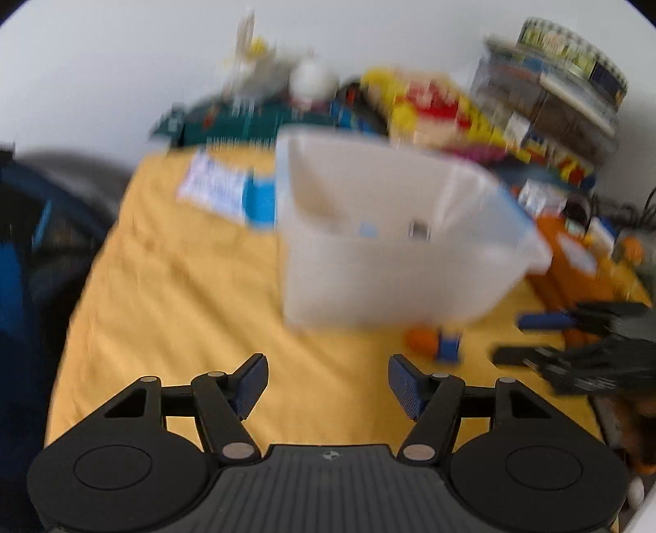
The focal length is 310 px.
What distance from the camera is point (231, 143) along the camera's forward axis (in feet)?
1.428

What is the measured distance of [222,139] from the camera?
16.88 inches

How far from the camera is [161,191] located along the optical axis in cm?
34.3

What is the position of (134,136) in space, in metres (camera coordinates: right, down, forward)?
(-0.459, -0.368, 0.562)

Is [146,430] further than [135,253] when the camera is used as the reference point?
No

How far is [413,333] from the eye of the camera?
0.304 meters

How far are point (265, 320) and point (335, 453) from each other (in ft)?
0.750

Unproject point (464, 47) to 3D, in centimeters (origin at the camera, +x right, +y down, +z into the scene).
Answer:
(32.6, -56.7, 48.8)

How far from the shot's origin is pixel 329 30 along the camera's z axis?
463mm

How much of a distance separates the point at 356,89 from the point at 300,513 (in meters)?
0.618

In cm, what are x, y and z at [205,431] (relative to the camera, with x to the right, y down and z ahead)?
(-3.0, 3.5, 6.6)

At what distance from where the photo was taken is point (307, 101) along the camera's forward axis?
484mm

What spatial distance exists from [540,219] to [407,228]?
0.239 metres

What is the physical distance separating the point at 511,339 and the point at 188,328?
0.363 metres

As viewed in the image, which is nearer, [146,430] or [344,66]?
[146,430]

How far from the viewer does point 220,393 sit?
8.5 cm

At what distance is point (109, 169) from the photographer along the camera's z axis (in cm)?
60.3

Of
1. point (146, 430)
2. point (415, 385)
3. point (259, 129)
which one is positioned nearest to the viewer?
point (146, 430)

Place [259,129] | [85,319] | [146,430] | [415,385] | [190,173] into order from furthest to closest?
[259,129]
[190,173]
[85,319]
[415,385]
[146,430]

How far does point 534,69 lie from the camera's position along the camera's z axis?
0.320 meters

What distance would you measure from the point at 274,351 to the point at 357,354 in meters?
0.078

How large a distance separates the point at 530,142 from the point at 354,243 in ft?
1.697

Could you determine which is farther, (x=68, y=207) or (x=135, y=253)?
(x=68, y=207)
